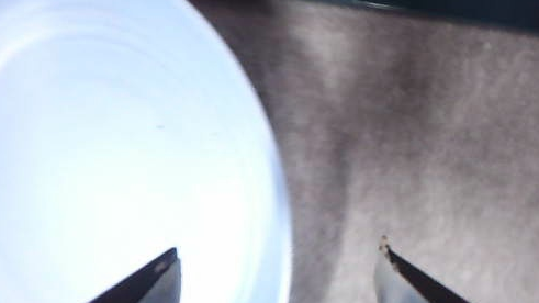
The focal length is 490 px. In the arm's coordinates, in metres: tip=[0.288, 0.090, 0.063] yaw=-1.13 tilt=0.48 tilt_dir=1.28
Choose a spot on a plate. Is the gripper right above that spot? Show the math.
Plate: pixel (98, 136)
Going straight down, the gripper lands at: (336, 243)
Gap right in the picture ≈ -0.099 m
Gap up in the picture ≈ 0.036 m
Picture right, in the arm's axes = (cos(yaw), sin(yaw)) = (cos(-1.13), sin(-1.13)) = (0.427, -0.904)
Picture up, in the arm's axes = (-sin(yaw), cos(yaw)) = (0.904, 0.427)
Move = gap right × picture right + gap up × picture up = -0.099 × (0.427, -0.904) + 0.036 × (0.904, 0.427) = (-0.010, 0.105) m
Target = tip + move = (0.288, 0.090) + (-0.010, 0.105) = (0.278, 0.195) m
Distance to move = √((-0.010)² + 0.105²) = 0.105 m
Lined up (within 0.02 m)? 0.105 ≥ 0.02, so no
